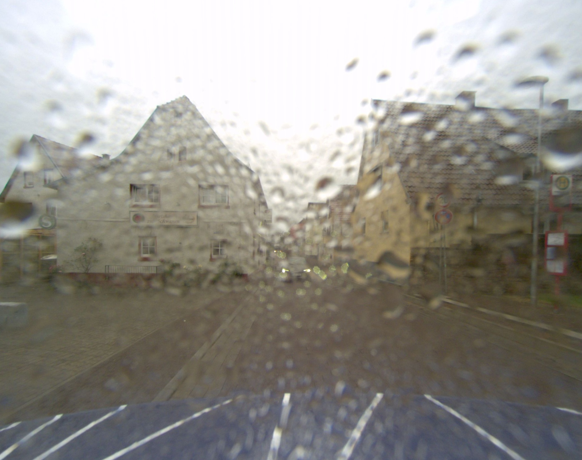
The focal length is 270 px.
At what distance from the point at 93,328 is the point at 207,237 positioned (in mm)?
8610

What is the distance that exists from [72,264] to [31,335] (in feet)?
35.1

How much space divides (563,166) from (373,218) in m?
9.46

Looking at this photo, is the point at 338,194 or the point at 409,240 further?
the point at 338,194

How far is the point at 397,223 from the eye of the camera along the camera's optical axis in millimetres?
13403

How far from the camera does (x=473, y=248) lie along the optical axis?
9.94m

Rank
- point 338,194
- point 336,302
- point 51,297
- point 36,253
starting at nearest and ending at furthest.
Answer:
point 336,302 → point 51,297 → point 36,253 → point 338,194

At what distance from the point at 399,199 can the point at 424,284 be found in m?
4.11

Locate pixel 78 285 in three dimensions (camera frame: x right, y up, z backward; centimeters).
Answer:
(-1067, -278, -1339)

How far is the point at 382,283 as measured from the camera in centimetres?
1460

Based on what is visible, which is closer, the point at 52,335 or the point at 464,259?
the point at 52,335

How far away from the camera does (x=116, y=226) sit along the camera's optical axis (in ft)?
46.9

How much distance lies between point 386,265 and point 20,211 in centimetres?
2905

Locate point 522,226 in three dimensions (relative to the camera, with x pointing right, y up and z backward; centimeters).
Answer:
(1039, 12, -1248)

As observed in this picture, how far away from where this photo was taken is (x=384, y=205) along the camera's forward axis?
14.8m

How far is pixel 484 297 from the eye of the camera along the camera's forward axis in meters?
9.72

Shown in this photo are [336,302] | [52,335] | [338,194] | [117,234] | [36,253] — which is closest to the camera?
[52,335]

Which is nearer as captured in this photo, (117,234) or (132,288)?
(132,288)

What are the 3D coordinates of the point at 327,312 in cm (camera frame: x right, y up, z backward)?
(111, -248, -802)

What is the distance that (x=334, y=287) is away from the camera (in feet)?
45.9

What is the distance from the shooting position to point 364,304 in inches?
371

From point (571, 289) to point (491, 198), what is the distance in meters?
4.68

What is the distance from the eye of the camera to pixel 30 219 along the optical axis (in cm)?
2245
